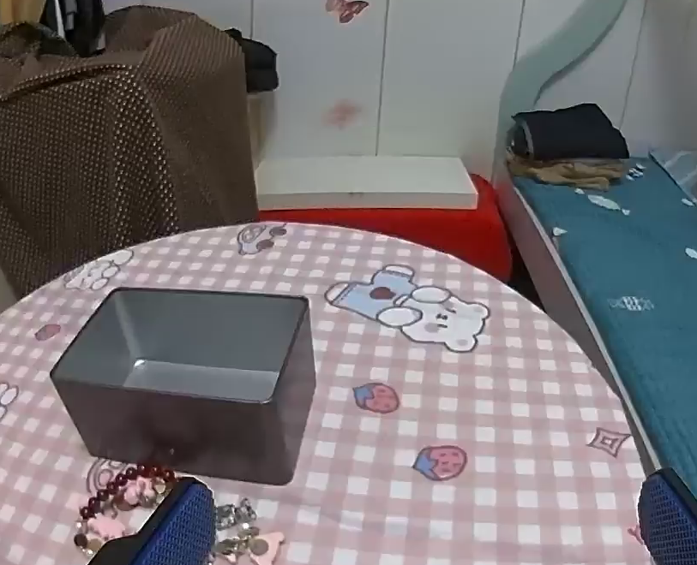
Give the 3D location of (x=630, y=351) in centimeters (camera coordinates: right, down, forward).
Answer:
(47.9, 11.1, 80.8)

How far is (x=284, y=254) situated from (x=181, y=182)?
53.9 centimetres

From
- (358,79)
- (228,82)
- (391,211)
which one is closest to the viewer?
(228,82)

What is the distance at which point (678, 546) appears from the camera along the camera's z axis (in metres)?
0.075

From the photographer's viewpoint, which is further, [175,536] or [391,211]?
[391,211]

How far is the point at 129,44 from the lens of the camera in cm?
121.7

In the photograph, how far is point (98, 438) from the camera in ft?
0.971

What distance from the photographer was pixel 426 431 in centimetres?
32.3

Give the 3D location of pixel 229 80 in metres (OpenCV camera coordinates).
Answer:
(-0.283, -0.468, 1.142)

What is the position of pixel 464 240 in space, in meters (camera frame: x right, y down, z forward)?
(0.317, -0.120, 1.440)

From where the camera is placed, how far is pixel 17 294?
3.532 feet

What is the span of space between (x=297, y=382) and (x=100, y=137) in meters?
0.765

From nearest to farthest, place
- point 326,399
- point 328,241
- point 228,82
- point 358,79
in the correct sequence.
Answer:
point 326,399, point 328,241, point 228,82, point 358,79

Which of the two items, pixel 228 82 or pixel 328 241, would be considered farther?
pixel 228 82

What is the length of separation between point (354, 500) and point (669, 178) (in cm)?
166.8

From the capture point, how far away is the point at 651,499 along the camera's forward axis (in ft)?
0.292

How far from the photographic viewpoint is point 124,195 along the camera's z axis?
2.900 feet

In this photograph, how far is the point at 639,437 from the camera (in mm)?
694

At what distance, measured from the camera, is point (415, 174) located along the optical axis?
5.101 ft

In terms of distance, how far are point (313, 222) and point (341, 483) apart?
118.5cm

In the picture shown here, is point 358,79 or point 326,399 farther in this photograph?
point 358,79

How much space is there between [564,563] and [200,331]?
0.900ft

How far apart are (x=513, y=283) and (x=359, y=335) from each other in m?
1.212
